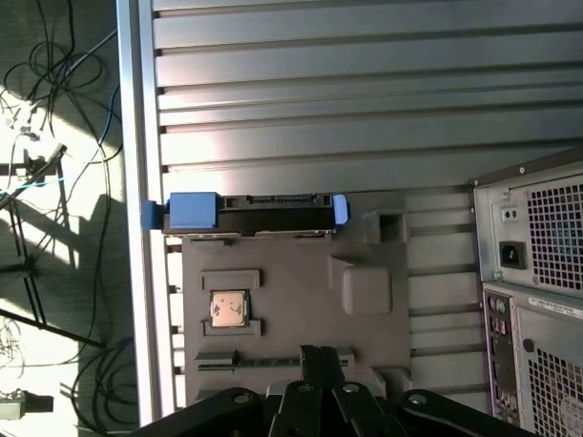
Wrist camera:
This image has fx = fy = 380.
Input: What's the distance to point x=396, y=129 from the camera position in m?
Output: Somewhere near 0.382 meters.
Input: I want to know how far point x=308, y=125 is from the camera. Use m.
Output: 0.380 meters from the camera.
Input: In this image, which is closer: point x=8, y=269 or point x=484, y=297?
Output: Point x=484, y=297 is the nearer one.
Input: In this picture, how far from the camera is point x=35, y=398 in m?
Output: Point x=35, y=398 sits about 1.185 meters away.
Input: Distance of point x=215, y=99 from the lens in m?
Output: Somewhere near 0.380 meters.
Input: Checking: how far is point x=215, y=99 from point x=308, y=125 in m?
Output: It comes to 0.098 meters.
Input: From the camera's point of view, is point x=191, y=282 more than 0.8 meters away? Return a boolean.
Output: False
